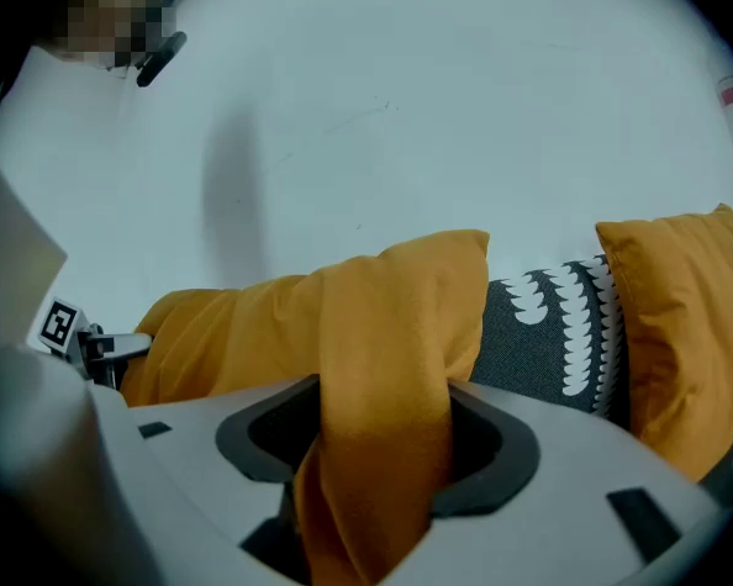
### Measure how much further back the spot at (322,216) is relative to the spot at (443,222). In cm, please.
Approximately 4.6 cm.

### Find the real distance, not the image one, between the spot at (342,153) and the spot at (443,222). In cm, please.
Approximately 18.4 cm.

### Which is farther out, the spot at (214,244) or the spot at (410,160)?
The spot at (214,244).

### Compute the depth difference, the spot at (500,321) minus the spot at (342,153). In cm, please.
Approximately -4.0 cm.

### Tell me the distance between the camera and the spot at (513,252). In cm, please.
Approximately 22.0 cm.

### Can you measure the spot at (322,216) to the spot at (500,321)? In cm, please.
Approximately 30.0 cm.

